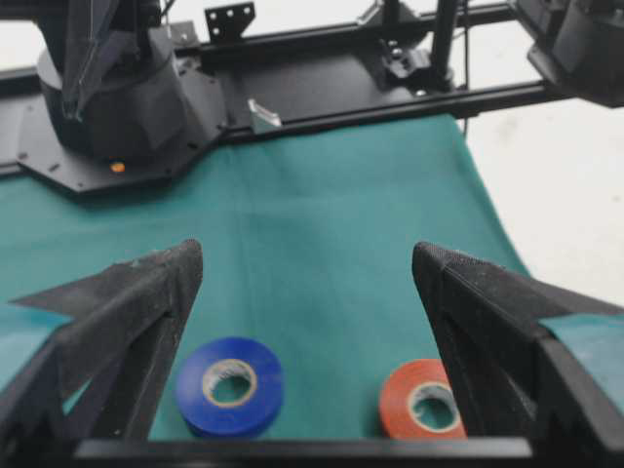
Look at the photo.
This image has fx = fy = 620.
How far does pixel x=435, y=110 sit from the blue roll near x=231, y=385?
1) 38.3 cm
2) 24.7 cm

1

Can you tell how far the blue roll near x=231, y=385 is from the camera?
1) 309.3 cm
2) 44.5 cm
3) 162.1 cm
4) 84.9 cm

2

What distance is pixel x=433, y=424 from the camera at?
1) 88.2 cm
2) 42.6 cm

2

